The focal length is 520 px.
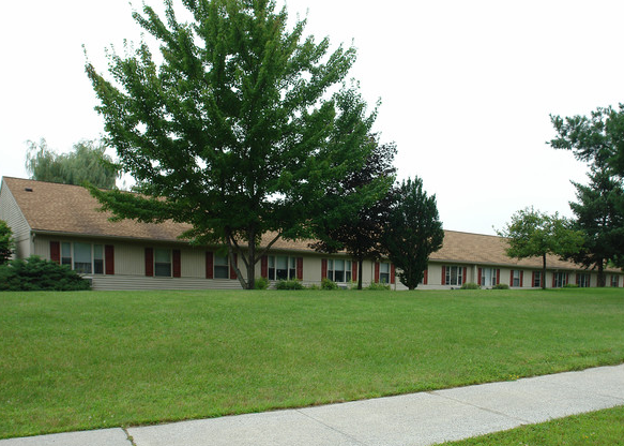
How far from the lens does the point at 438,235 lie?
962 inches

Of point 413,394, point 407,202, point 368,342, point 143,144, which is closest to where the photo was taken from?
point 413,394

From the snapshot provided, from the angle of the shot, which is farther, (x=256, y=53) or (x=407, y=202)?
(x=407, y=202)

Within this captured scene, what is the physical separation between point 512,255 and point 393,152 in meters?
14.0

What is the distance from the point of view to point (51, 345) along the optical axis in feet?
27.2

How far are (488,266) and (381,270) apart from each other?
11246mm

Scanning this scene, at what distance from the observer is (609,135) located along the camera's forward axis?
18.1 metres

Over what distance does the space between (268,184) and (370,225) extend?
7.38 m

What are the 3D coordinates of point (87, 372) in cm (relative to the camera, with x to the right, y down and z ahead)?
(-313, 208, 729)

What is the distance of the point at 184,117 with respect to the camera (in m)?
17.8

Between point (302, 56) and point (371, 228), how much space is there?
335 inches

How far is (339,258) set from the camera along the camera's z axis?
32.0 meters

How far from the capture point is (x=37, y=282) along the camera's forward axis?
60.7 ft

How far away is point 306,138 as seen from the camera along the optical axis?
757 inches

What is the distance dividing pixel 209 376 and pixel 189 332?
7.93 feet

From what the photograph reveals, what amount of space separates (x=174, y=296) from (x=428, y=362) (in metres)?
8.16

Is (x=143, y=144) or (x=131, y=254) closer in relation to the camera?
(x=143, y=144)

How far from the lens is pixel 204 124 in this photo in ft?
60.4

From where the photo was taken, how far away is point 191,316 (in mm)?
11072

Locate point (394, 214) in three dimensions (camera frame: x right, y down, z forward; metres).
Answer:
(3.86, -0.38, 24.01)

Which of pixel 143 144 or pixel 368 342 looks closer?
pixel 368 342

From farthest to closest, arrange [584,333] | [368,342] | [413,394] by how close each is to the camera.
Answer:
1. [584,333]
2. [368,342]
3. [413,394]

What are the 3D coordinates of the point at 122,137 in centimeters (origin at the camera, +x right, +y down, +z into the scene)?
(-670, -301, 1841)
